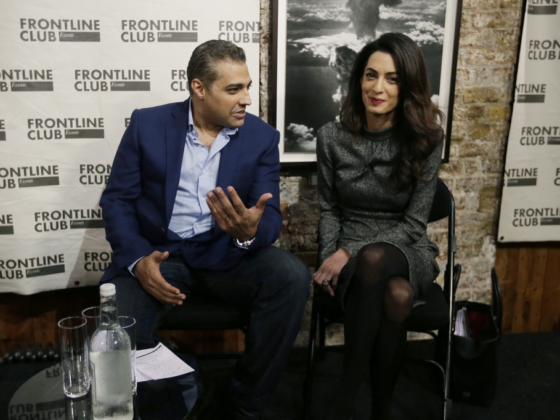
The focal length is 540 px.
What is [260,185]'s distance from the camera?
2373 millimetres

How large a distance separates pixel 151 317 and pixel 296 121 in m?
1.24

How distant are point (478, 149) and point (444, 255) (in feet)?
2.05

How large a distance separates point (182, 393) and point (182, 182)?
976 millimetres

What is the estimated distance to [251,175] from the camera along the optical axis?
2353mm

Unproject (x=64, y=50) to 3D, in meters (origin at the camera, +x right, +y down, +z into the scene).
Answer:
(-1.00, -0.74, 2.52)

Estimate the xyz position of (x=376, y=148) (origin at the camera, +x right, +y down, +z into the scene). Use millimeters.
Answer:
(427, -275, 2374)

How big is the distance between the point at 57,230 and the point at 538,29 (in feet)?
8.80

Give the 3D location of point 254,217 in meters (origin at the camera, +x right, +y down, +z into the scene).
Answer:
(-0.10, 0.03, 2.11)

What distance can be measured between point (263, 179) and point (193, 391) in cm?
105

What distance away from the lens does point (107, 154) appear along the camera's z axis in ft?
8.72

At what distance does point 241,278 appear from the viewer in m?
2.29

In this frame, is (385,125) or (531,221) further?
(531,221)

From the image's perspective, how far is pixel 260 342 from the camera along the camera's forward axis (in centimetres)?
215

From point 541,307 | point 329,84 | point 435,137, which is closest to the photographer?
point 435,137

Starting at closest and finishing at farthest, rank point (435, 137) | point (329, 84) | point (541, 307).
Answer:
1. point (435, 137)
2. point (329, 84)
3. point (541, 307)

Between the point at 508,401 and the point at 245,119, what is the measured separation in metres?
1.82

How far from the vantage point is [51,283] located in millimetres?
2730

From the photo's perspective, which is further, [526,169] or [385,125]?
[526,169]

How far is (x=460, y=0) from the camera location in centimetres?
270

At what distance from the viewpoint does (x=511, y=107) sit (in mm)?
2915

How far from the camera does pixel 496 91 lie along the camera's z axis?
2884 millimetres

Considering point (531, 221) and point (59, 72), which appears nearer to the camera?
point (59, 72)
